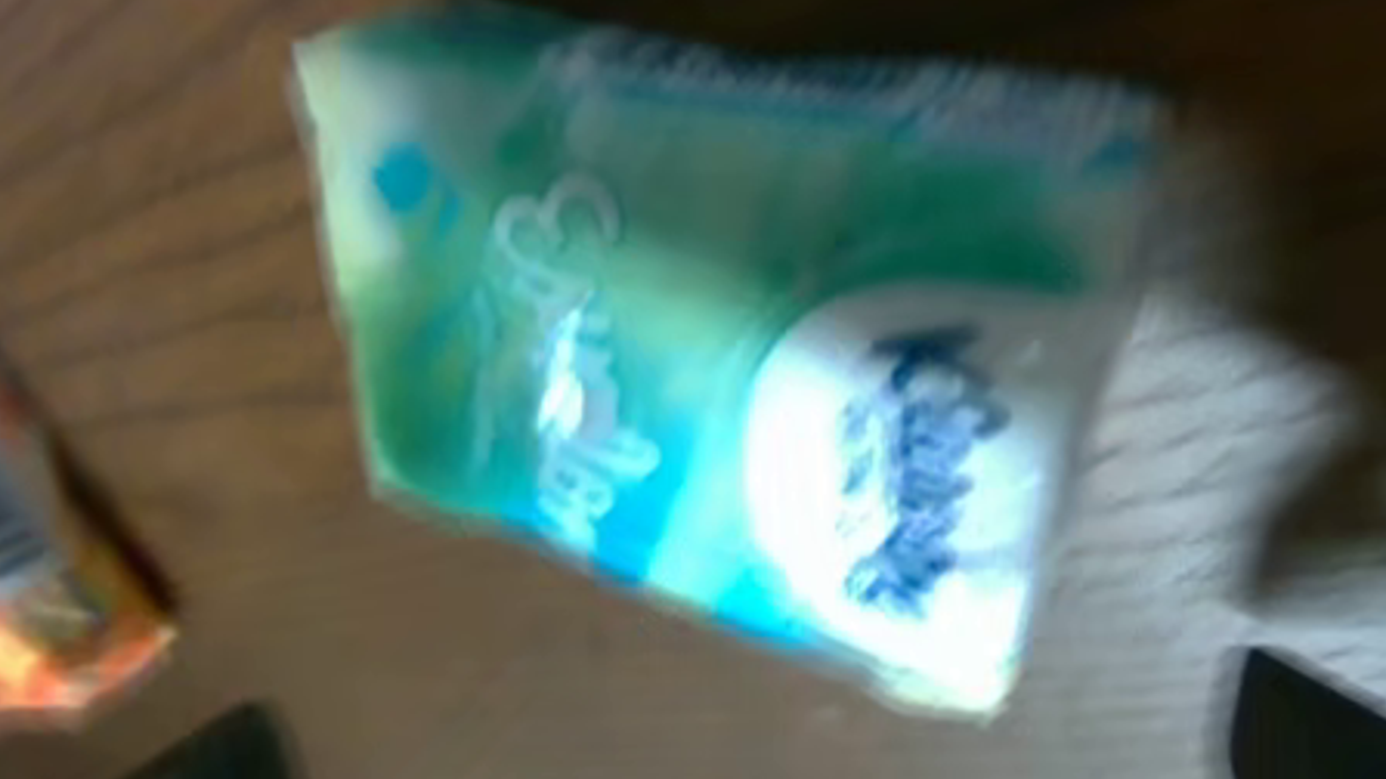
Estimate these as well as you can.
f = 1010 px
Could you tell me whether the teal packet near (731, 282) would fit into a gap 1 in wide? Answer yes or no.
No.
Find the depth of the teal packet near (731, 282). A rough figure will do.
8 cm.
